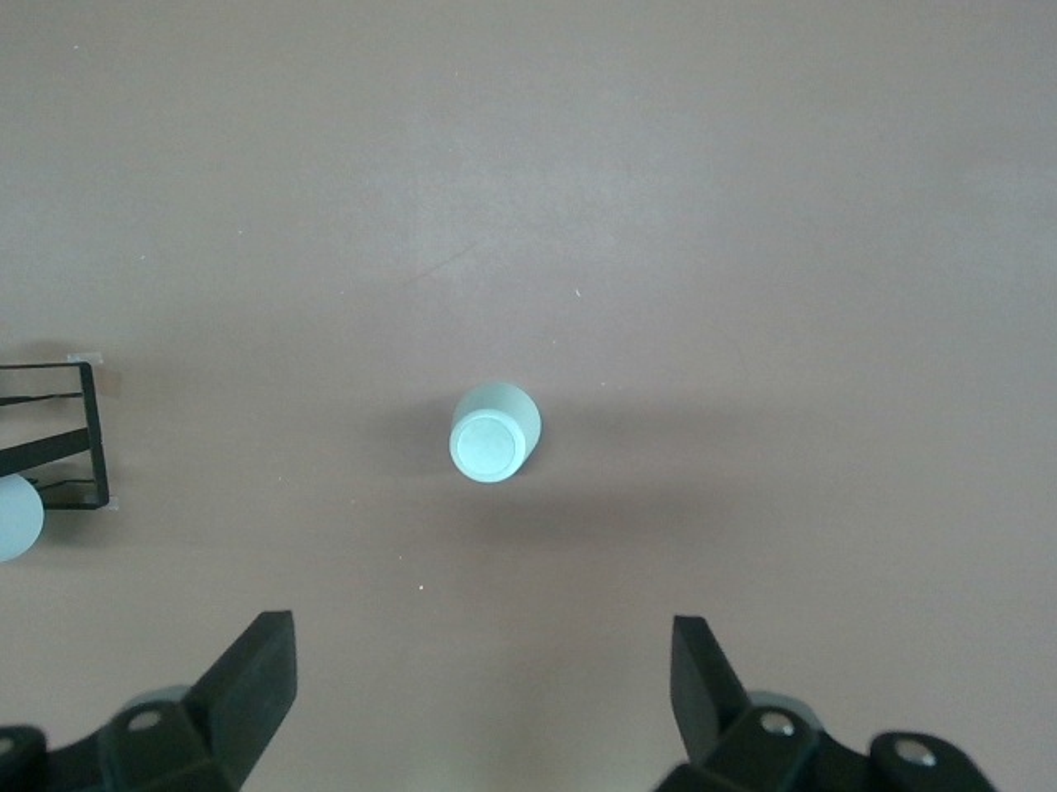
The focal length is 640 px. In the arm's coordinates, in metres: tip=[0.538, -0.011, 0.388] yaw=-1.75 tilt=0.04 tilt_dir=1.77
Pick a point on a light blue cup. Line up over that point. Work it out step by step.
Light blue cup: pixel (497, 424)
Where the gripper would land: (531, 413)
Offset right in the image ~ -0.024 m
Offset up in the image ~ 0.001 m
Image right, in the arm's axes = (cos(yaw), sin(yaw)) = (cos(-1.75), sin(-1.75)) = (-0.178, -0.984)
Image up, in the arm's axes = (-sin(yaw), cos(yaw)) = (0.984, -0.178)
Move = offset right * image right + offset up * image up = -0.024 * (-0.178, -0.984) + 0.001 * (0.984, -0.178) = (0.005, 0.023) m
Goal = tip + move = (0.538, -0.011) + (0.005, 0.023) = (0.543, 0.012) m
Length of the move = sqrt(0.005**2 + 0.023**2) = 0.024 m
Lined up before the move (within 0.02 m)? 0.024 >= 0.02, so no
